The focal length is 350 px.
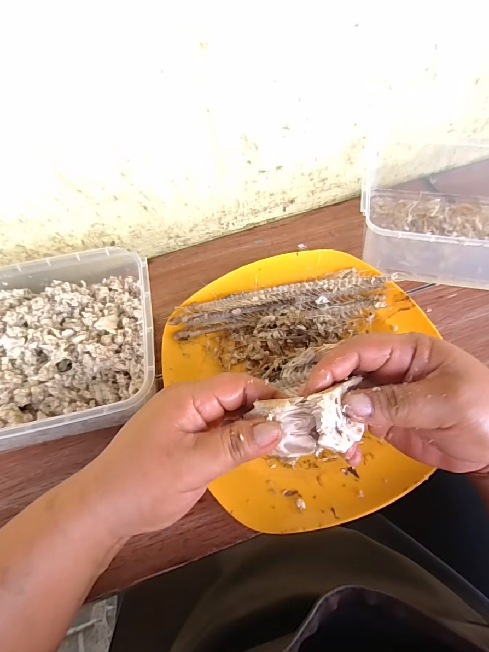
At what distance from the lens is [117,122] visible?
0.29 m

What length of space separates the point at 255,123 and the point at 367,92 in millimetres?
117

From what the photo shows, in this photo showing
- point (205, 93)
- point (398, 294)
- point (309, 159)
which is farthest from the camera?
point (309, 159)

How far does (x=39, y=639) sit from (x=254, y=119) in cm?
40.5

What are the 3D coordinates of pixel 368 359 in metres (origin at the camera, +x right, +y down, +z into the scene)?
(0.078, 0.021, 0.217)

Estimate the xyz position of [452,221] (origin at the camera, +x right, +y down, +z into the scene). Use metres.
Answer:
(0.236, -0.119, 0.393)

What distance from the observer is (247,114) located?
318 mm

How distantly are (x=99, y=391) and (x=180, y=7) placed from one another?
29.1 centimetres

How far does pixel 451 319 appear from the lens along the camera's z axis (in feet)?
1.14

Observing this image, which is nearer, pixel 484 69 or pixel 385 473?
pixel 385 473

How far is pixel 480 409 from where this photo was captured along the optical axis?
0.19 meters

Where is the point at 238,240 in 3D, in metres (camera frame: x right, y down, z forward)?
(-0.007, -0.104, 0.423)

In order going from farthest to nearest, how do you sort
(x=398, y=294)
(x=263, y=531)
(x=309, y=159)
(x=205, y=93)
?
1. (x=309, y=159)
2. (x=398, y=294)
3. (x=205, y=93)
4. (x=263, y=531)

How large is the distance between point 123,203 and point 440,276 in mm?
341

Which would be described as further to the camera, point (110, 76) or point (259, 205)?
point (259, 205)

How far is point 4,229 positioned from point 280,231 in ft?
0.96

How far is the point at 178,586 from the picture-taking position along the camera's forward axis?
0.41 metres

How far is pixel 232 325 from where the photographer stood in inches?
13.55

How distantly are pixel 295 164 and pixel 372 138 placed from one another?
93 mm

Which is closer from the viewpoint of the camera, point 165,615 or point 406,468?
point 406,468

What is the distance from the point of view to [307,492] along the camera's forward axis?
0.27 meters

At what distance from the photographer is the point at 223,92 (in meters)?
0.30

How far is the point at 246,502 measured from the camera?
0.858 ft
